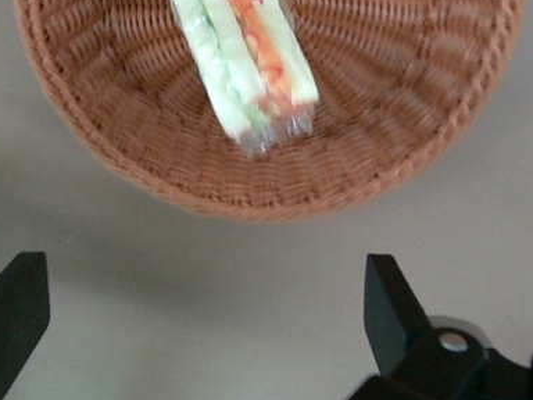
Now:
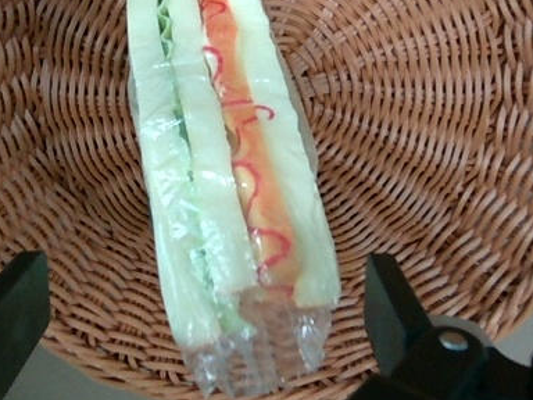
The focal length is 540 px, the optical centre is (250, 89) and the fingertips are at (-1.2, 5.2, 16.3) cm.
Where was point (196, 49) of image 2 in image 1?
out of view
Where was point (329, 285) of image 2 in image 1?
[310, 90]
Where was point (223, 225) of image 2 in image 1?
[241, 65]
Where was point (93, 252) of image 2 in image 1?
[173, 134]
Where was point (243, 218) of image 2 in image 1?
[253, 61]
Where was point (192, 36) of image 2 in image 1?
out of view
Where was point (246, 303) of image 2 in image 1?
[262, 106]
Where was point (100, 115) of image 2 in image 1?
[157, 38]
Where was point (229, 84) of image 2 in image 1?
out of view
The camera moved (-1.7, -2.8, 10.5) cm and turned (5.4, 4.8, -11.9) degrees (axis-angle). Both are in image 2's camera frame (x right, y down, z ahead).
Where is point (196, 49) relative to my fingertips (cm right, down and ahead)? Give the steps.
Same point in image 1: out of view, so can't triangulate
Depth by eye ≈ 17.6 cm
Right of the camera = (x − centre x) × depth / focal length = (196 − 250) × 17.6 / 540 = -1.8 cm
Down from the camera = (y − centre y) × depth / focal length = (49 − 89) × 17.6 / 540 = -1.3 cm
Offset = (right, down, depth) − fingertips = (-1.8, -1.3, 17.6) − (-1.2, 5.2, 16.3) = (-0.6, -6.5, 1.3) cm
Would closing now pinch that exact spot? no
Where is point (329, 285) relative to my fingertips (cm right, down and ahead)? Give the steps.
Same point in image 1: (310, 90)
Lens distortion: small
Without the rotation = (310, 90) rotated by (-5.4, -4.8, 11.9) degrees = (258, 148)
Disparity in y = 148 − 285 = -137 px
Pixels from centre = 148 − 89 = 59 px
Depth = (focal length × move down − pixels from centre × move ahead) / disparity = (540 × (-2.8) − 59 × 10.5) / (-137) = (-1512 − 619.5) / (-137) = -2131.5 / (-137) = 15.6 cm
Right of the camera = (x − centre x) × depth / focal length = (329 − 250) × 15.6 / 540 = 2.3 cm
Down from the camera = (y − centre y) × depth / focal length = (285 − 89) × 15.6 / 540 = 5.7 cm
Offset = (right, down, depth) − fingertips = (2.3, 5.7, 15.6) − (-1.2, 5.2, 16.3) = (3.5, 0.5, -0.7) cm
Would closing now pinch that exact spot? maybe
